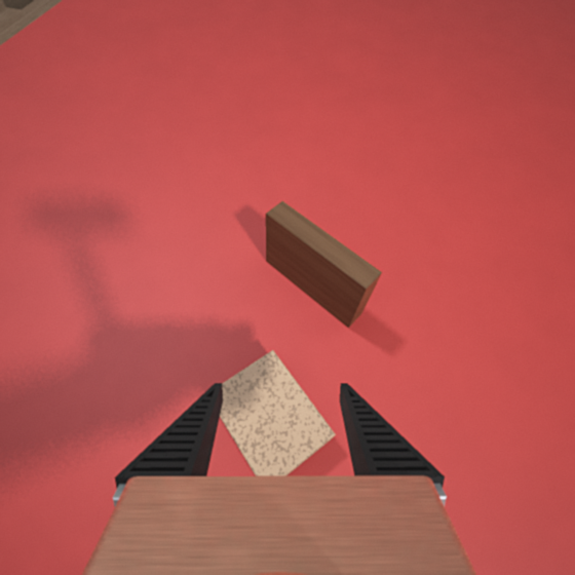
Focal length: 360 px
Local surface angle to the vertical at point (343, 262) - 89°
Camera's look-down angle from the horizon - 59°
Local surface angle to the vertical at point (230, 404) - 90°
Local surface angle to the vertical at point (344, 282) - 0°
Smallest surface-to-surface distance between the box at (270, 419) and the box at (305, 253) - 6.9 cm
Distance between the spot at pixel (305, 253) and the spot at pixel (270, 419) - 13.0 cm
